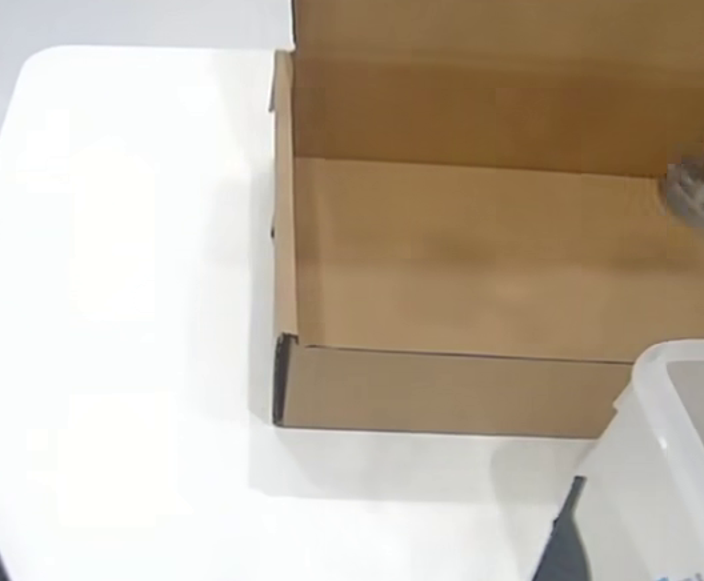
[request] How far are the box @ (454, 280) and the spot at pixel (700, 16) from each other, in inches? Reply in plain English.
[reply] Going straight from the box @ (454, 280) to the spot at pixel (700, 16) covers 7.8 inches.
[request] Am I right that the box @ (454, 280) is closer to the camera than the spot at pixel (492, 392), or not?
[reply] no
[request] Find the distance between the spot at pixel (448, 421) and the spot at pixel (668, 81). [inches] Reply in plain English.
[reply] The Euclidean distance from the spot at pixel (448, 421) to the spot at pixel (668, 81) measures 10.2 inches.
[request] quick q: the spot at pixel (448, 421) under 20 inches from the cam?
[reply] yes
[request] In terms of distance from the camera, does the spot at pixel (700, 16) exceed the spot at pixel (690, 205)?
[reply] yes
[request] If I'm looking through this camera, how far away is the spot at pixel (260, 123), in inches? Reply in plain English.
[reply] The spot at pixel (260, 123) has a depth from the camera of 18.1 inches.
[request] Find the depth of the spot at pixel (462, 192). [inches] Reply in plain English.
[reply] The camera is separated from the spot at pixel (462, 192) by 17.2 inches.
